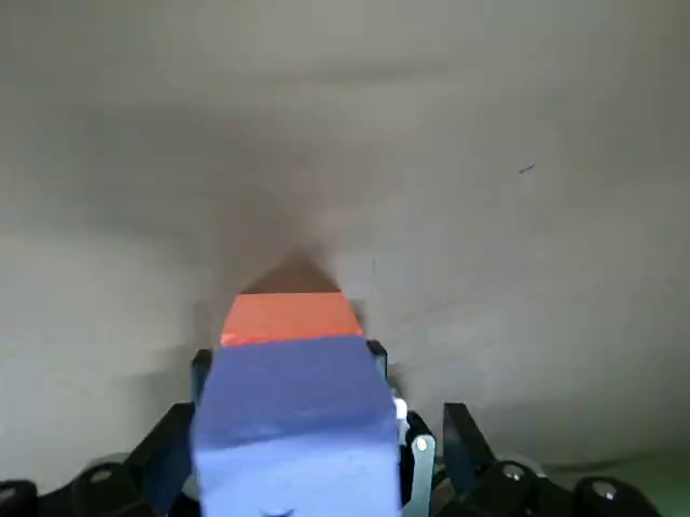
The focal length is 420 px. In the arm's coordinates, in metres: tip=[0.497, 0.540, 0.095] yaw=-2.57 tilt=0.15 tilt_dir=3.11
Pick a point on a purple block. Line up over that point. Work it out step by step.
Purple block: pixel (292, 419)
Spot straight below the gripper: (323, 406)
Error right in the image ≈ -0.011 m
Error up in the image ≈ 0.020 m (measured in the arm's xy plane; from this camera angle, the point appears below the landing spot)
Image right, in the arm's axes = (cos(yaw), sin(yaw)) = (cos(-2.57), sin(-2.57)) = (-0.841, -0.541)
Image up, in the arm's axes = (-sin(yaw), cos(yaw)) = (0.541, -0.841)
Move = error right · image right + error up · image up = -0.011 · (-0.841, -0.541) + 0.020 · (0.541, -0.841) = (0.020, -0.011) m
Target = tip + move = (0.497, 0.540) + (0.020, -0.011) = (0.517, 0.529) m
Distance to move = √(0.020² + (-0.011)²) = 0.023 m
Lined up before moving (within 0.02 m)? 0.023 ≥ 0.02, so no
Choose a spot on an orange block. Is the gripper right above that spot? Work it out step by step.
Orange block: pixel (290, 319)
Spot straight below the gripper: (323, 406)
Error right in the image ≈ -0.012 m
Error up in the image ≈ 0.022 m
Image right, in the arm's axes = (cos(yaw), sin(yaw)) = (cos(-2.57), sin(-2.57)) = (-0.841, -0.541)
Image up, in the arm's axes = (-sin(yaw), cos(yaw)) = (0.541, -0.841)
Move = error right · image right + error up · image up = -0.012 · (-0.841, -0.541) + 0.022 · (0.541, -0.841) = (0.022, -0.012) m
Target = tip + move = (0.497, 0.540) + (0.022, -0.012) = (0.519, 0.528) m
Distance to move = √(0.022² + (-0.012)²) = 0.025 m
Lined up (within 0.02 m)? 0.025 ≥ 0.02, so no
